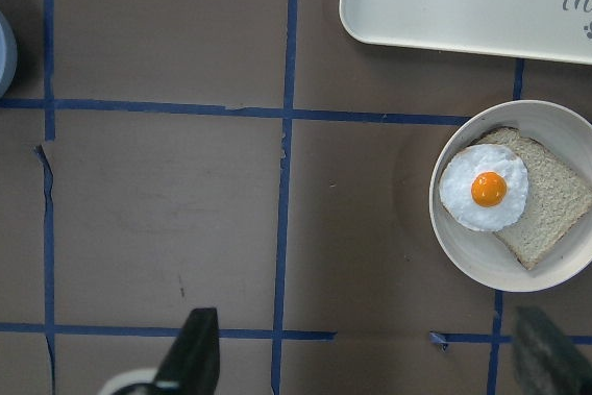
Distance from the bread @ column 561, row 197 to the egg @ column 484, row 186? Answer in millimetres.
90 millimeters
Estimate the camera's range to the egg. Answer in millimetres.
484 millimeters
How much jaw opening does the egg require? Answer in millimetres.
91 millimeters
